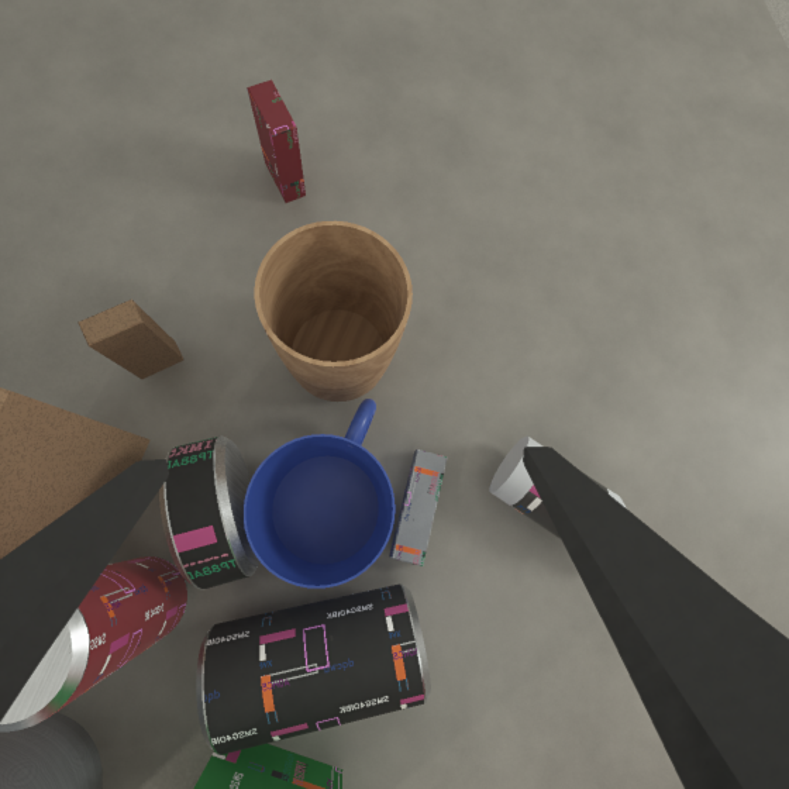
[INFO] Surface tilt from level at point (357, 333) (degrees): 0
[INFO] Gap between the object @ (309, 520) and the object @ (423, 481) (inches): 0.5
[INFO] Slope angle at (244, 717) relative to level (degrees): 17
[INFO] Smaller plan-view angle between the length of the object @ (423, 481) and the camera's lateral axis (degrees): 76
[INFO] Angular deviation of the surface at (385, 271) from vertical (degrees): 1
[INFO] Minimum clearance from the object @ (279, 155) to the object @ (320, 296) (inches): 3.6
